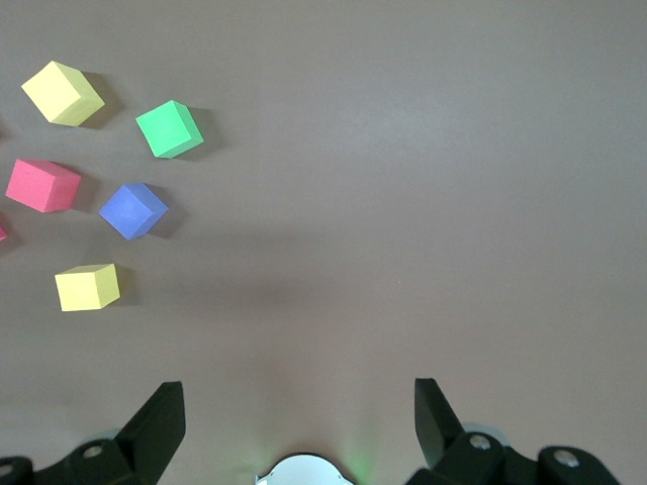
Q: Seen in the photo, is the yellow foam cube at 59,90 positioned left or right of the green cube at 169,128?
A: Left.
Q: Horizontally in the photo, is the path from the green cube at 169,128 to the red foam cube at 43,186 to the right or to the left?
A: Left.
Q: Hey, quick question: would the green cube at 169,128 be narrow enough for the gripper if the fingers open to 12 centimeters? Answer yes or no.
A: Yes.
